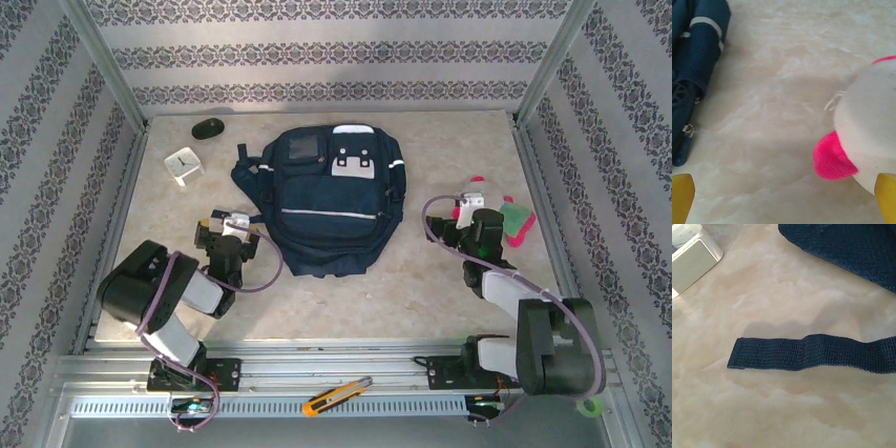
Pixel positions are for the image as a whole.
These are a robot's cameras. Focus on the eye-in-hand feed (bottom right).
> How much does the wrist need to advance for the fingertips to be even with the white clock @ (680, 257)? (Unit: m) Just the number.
0.195
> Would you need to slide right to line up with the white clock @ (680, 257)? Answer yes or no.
No
